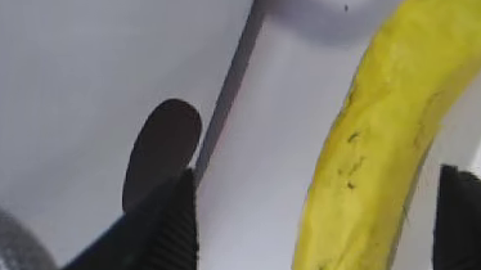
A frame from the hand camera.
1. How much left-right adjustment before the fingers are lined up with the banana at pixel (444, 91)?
From here, 1.7 inches to the right.
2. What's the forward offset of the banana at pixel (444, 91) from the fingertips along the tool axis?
The banana at pixel (444, 91) is 3.3 inches ahead.
